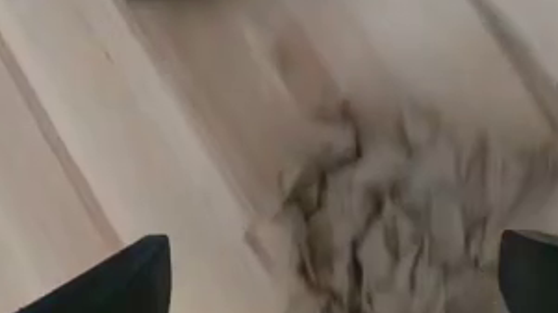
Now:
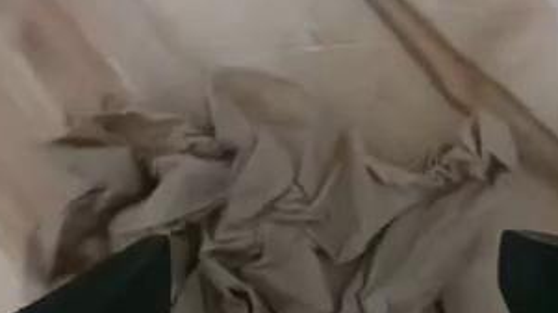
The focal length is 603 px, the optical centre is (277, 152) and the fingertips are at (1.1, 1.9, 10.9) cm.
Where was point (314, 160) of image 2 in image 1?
[466, 157]
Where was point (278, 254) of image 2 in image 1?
[439, 213]
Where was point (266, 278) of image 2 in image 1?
[431, 228]
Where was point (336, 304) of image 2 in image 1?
[466, 247]
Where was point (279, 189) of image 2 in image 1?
[445, 174]
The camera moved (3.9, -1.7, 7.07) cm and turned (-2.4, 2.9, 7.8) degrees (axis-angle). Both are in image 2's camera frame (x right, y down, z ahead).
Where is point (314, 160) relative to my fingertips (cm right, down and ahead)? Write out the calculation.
Same point in image 1: (466, 157)
Lens distortion: small
Without the rotation = (466, 157) rotated by (2.4, -2.9, -7.8) degrees = (431, 109)
Parallax in x = 431 - 314 = 117 px
Pixels from centre = 431 - 277 = 154 px
Depth = (focal length · move right - pixels from centre · move ahead) / parallax = (603 · 3.9 - 154 · 7.07) / 117 = (2351.7 - 1088.78) / 117 = 1262.92 / 117 = 10.8 cm
Right of the camera = (x - centre x) · depth / focal length = (314 - 277) · 10.8 / 603 = 0.7 cm
Down from the camera = (y - centre y) · depth / focal length = (160 - 152) · 10.8 / 603 = 0.1 cm
From the fingertips = (right, down, depth) - fingertips = (0.7, 0.1, 10.8) - (1.1, 1.9, 10.9) = (-0.4, -1.8, -0.1) cm
Between the fingers? maybe
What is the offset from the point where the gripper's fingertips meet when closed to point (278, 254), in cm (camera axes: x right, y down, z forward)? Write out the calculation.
Same point in image 1: (439, 213)
Lens distortion: small
Without the rotation = (439, 213) rotated by (2.4, -2.9, -7.8) degrees = (411, 167)
Parallax in x = 411 - 278 = 133 px
Pixels from centre = 411 - 277 = 134 px
Depth = (focal length · move right - pixels from centre · move ahead) / parallax = (603 · 3.9 - 134 · 7.07) / 133 = (2351.7 - 947.38) / 133 = 1404.32 / 133 = 10.6 cm
Right of the camera = (x - centre x) · depth / focal length = (278 - 277) · 10.6 / 603 = 0.0 cm
Down from the camera = (y - centre y) · depth / focal length = (254 - 152) · 10.6 / 603 = 1.8 cm
From the fingertips = (right, down, depth) - fingertips = (0.0, 1.8, 10.6) - (1.1, 1.9, 10.9) = (-1.1, -0.1, -0.3) cm
Between the fingers? yes
